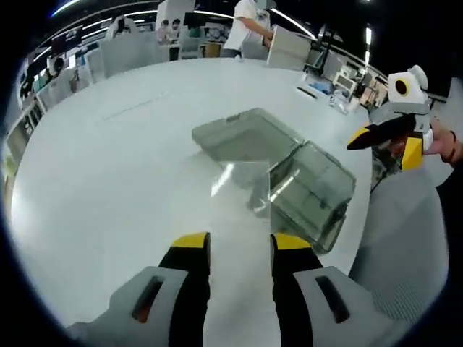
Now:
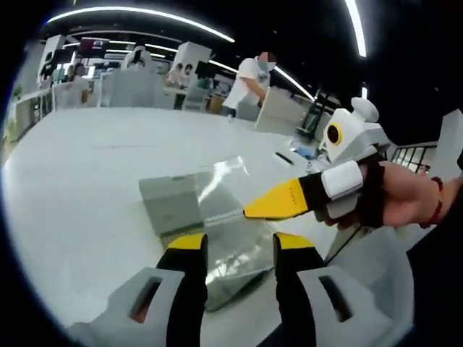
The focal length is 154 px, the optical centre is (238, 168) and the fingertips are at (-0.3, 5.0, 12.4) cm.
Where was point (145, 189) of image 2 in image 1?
[201, 136]
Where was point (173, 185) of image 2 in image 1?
[228, 127]
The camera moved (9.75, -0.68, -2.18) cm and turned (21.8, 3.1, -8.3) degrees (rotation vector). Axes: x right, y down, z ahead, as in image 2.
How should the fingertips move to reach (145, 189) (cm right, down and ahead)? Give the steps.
Match in image 1: (201, 136)
Lens distortion: too large to triangulate
Depth ≈ 23.3 cm
Right of the camera ≈ -16.4 cm
Down from the camera ≈ 3.7 cm
From the fingertips = (right, down, depth) - fingertips = (-16.4, 3.7, 23.3) - (-0.3, 5.0, 12.4) = (-16.1, -1.3, 10.9) cm
Between the fingers? no
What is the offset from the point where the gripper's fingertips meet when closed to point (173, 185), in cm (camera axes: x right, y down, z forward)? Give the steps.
Match in image 1: (228, 127)
Lens distortion: too large to triangulate
Depth ≈ 27.6 cm
Right of the camera ≈ -12.5 cm
Down from the camera ≈ 3.3 cm
From the fingertips = (right, down, depth) - fingertips = (-12.5, 3.3, 27.6) - (-0.3, 5.0, 12.4) = (-12.2, -1.7, 15.2) cm
Between the fingers? no
